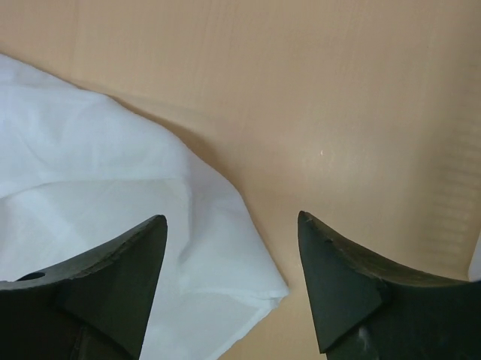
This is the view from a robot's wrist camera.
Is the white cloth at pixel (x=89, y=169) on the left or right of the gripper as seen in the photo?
left

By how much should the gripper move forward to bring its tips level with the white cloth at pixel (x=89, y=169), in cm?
around 9.9 centimeters

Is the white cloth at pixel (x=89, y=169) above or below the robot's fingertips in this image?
above

